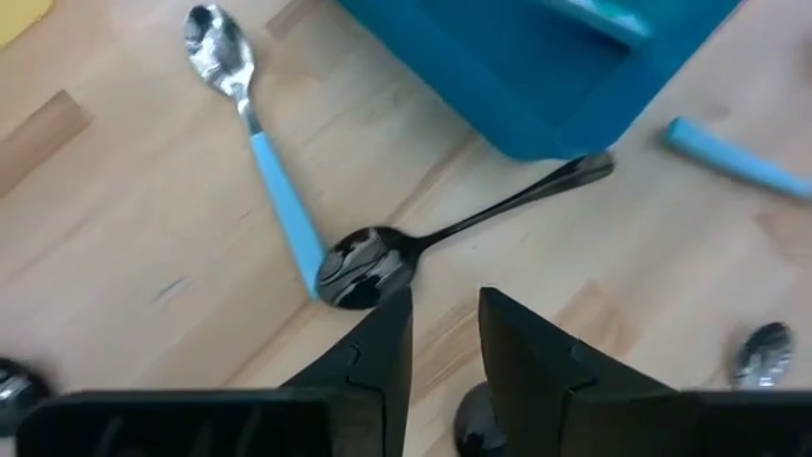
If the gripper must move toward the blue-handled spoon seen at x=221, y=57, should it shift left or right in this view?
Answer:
Left
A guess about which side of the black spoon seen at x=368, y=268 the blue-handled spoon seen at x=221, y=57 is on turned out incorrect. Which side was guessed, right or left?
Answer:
Right
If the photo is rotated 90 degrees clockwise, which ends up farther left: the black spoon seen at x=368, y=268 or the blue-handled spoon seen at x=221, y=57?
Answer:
The black spoon
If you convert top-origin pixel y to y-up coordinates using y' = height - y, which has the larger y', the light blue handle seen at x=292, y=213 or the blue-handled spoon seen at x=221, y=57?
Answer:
The blue-handled spoon
